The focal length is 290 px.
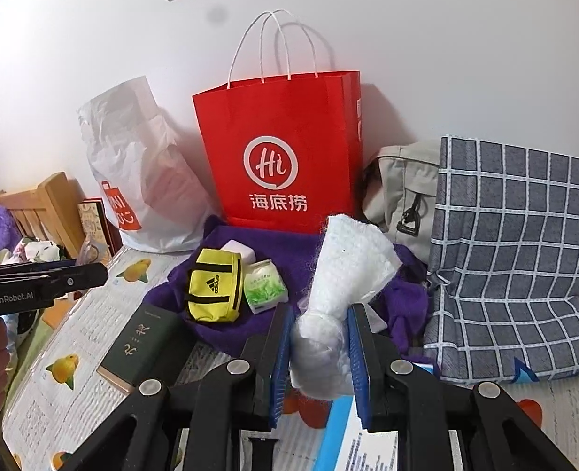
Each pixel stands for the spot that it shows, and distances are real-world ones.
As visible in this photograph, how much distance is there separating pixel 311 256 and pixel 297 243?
32mm

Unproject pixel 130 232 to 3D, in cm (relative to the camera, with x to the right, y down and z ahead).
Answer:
(-30.2, -0.6, 49.1)

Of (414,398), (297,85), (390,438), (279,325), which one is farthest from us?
(297,85)

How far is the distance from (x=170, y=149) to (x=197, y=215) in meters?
0.13

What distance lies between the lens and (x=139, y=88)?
14.27 inches

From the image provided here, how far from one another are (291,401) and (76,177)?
99.9 cm

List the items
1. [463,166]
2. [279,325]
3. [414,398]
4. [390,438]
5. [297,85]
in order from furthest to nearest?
[297,85]
[463,166]
[390,438]
[279,325]
[414,398]

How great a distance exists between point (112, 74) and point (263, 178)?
515mm

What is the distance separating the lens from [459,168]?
0.29 metres

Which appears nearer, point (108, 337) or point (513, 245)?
point (513, 245)

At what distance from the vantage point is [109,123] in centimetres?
35.9

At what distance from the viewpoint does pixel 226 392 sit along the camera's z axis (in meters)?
0.07

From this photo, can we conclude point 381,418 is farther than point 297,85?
No

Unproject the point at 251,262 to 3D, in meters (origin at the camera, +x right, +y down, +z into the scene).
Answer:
(-0.060, 0.042, 0.452)

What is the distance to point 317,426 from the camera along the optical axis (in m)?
0.26

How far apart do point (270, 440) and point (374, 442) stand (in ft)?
0.39

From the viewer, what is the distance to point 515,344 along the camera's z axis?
0.25 metres

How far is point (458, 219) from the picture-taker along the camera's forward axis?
0.979 feet

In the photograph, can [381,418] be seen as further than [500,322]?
No

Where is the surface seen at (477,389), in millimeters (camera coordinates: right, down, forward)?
(49, 42, 57)

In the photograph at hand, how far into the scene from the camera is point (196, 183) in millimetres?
507

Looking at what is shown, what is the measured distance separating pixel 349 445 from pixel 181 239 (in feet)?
1.41

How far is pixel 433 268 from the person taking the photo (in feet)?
1.08
